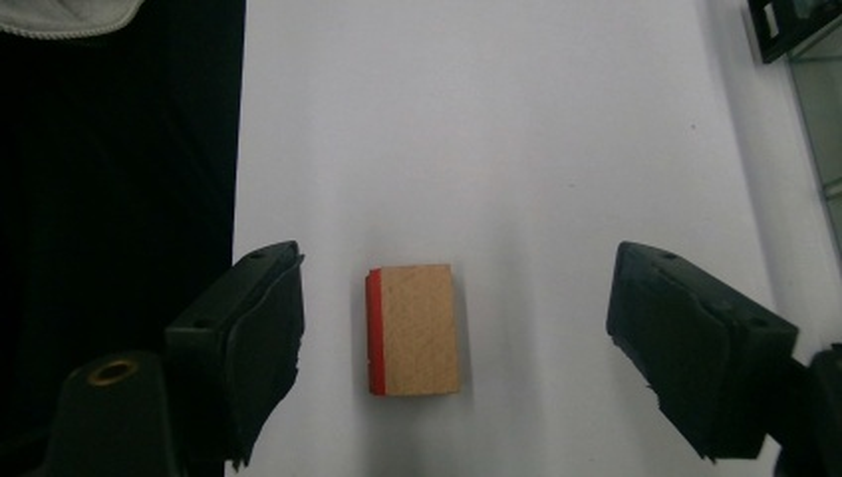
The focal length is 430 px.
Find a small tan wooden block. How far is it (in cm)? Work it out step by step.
Position in the image: (418, 328)
Endpoints: (409, 267), (415, 394)
Size in the image = √((415 − 409)² + (394 − 267)²) = 127 px
Actual size ≈ 3.4 cm
Distance from the camera = focal length × actual size ÷ size in the image = 430 × 3.4 ÷ 127 = 11.5 cm
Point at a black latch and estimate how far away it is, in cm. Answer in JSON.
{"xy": [785, 26], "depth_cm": 13.4}
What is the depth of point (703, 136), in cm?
14.3
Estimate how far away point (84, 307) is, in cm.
20.6
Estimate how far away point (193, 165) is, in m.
0.259
